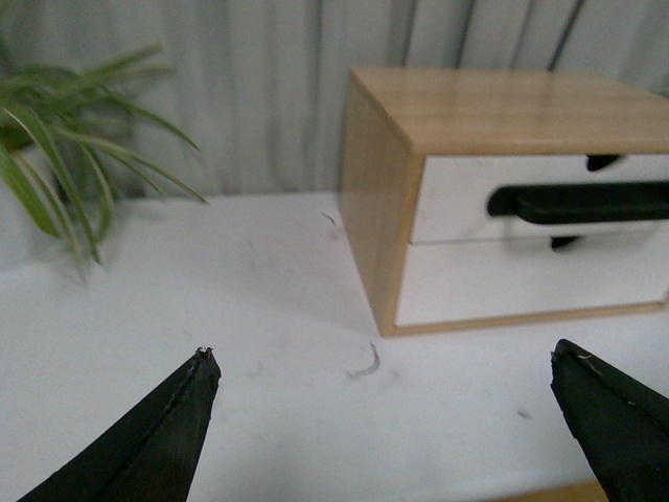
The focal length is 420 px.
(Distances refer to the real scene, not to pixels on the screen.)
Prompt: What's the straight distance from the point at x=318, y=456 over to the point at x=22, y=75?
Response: 51.1 cm.

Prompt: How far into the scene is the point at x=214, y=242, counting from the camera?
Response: 53.2 cm.

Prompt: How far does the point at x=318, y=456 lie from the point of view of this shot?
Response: 31.3 cm.

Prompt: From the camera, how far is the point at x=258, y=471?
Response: 30.2 cm.

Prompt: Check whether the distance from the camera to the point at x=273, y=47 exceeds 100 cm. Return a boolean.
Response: False

